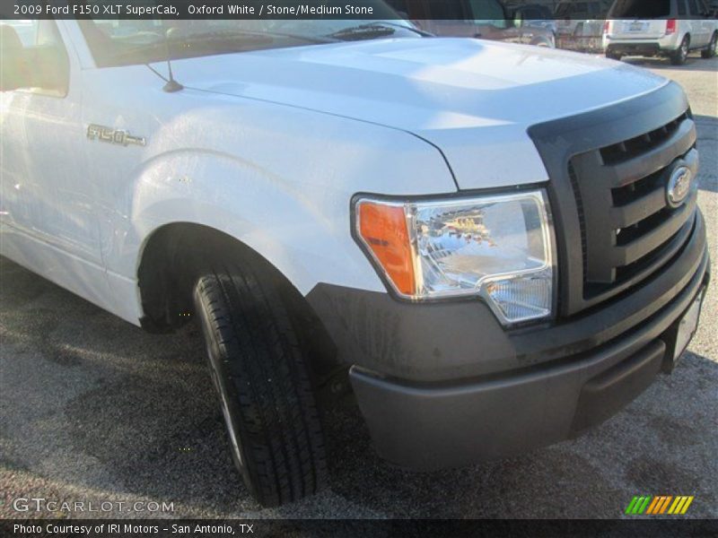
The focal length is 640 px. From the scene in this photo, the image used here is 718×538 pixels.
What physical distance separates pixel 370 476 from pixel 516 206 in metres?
1.24

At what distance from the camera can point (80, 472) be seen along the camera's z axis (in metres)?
2.38

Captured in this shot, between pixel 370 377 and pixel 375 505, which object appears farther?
pixel 375 505

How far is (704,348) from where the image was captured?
3.06m

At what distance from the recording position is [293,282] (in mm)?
1711

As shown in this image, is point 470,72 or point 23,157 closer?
point 470,72

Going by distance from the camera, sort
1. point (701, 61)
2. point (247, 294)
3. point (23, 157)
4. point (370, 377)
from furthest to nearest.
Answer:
point (701, 61), point (23, 157), point (247, 294), point (370, 377)

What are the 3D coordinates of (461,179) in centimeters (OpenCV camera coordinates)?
(25, -21, 154)

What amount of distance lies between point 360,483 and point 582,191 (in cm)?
131

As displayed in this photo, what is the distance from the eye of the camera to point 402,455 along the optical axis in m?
1.70

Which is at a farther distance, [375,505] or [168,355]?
[168,355]

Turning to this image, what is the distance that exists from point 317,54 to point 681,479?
2.01 m

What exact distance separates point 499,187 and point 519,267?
0.20m

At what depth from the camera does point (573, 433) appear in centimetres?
175

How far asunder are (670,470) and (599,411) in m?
0.79

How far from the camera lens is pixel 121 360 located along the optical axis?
313 centimetres

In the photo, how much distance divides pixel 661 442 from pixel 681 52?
17449 mm

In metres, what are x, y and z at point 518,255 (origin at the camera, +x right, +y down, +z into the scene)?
(0.39, -0.03, 1.58)

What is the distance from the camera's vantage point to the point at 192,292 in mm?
2152

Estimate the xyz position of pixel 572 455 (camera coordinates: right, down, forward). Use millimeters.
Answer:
(797, 699, 2395)

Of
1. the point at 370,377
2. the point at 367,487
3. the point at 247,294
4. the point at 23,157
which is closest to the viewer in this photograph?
the point at 370,377

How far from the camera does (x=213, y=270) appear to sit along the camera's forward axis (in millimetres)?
2023

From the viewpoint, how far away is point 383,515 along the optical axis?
2148mm
